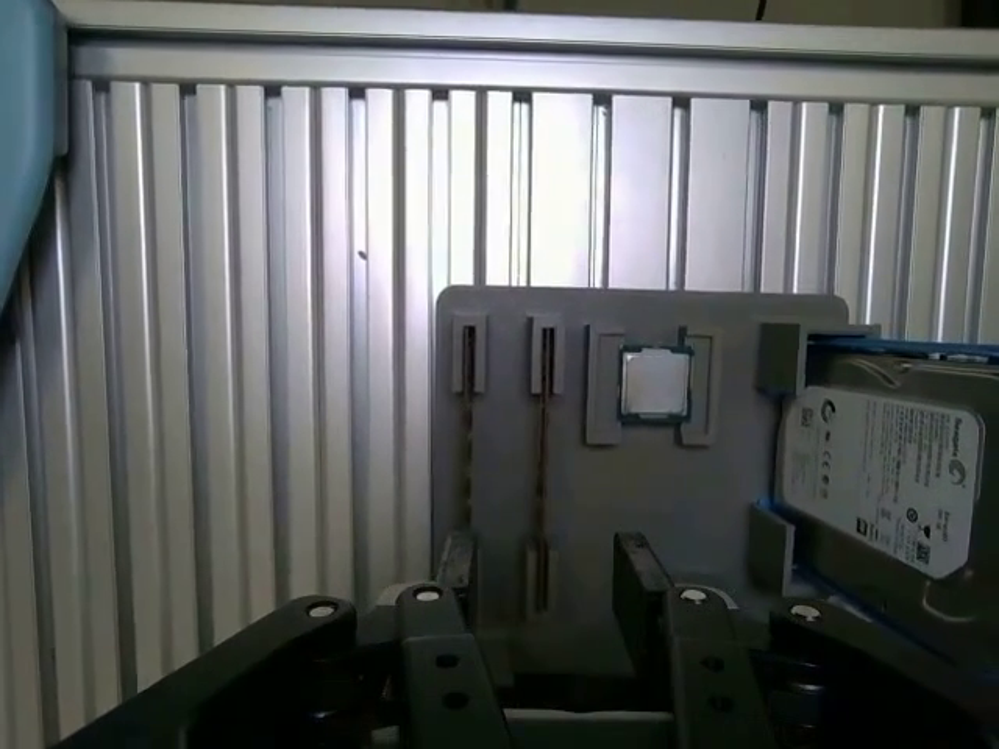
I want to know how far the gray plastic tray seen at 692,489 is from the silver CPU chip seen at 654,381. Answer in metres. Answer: 0.062 meters
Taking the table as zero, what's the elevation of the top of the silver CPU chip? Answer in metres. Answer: 0.020 meters
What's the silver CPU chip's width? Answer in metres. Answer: 0.033 meters
